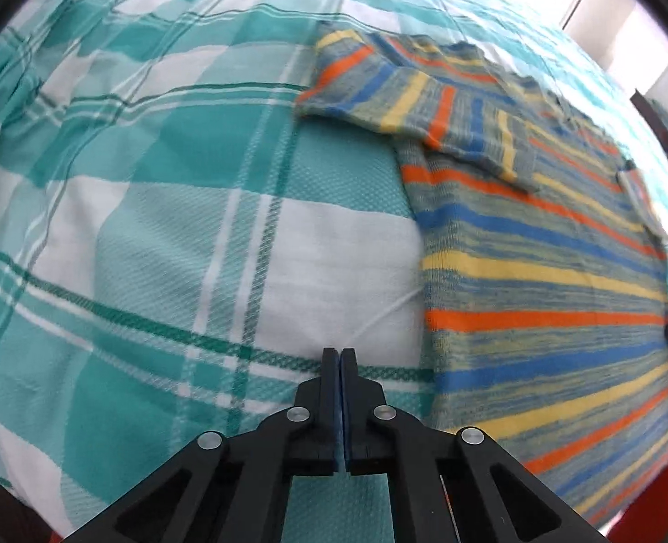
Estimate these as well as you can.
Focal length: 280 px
Q: Need depth of the checked bedspread at column 162, row 238 from the camera.
A: 13.3 cm
Q: How far from the camera would you say the spot at column 433, row 457 is?
A: 5.7 cm
Q: Which object lies further away from the lens, the striped shirt at column 537, row 275 or the spot at column 399, row 390?
A: the striped shirt at column 537, row 275
Q: How much more distant than the spot at column 383, row 405 is the spot at column 220, row 138?
A: 8.2 cm
Q: Which is the closer of the two, the spot at column 299, row 440 or the spot at column 435, row 253?
A: the spot at column 299, row 440
Q: what depth is the spot at column 295, row 56 at
A: 19.8 cm
Q: distance from the checked bedspread at column 162, row 238 to the striped shirt at column 537, row 275?
A: 21.8 cm
Q: If you stretched a string from the spot at column 383, row 405 straight to the spot at column 433, row 457, how long would it be?
A: 2.6 cm
